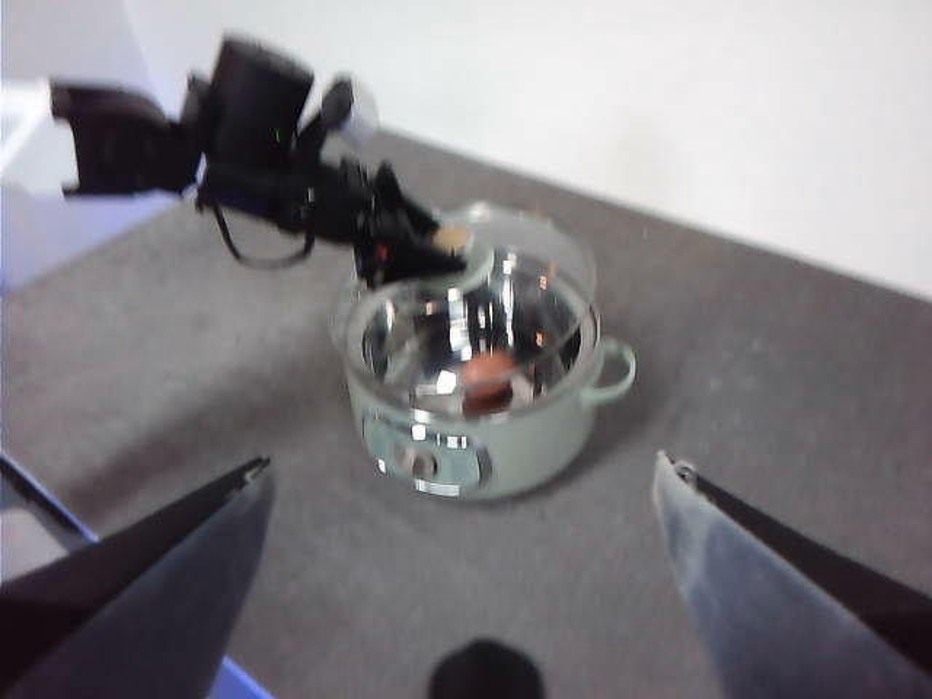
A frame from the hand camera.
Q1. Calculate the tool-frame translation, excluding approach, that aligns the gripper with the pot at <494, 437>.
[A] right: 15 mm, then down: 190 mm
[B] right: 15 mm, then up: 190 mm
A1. [A]

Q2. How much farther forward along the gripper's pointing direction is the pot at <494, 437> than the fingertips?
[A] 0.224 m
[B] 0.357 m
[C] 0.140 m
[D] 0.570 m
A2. [B]

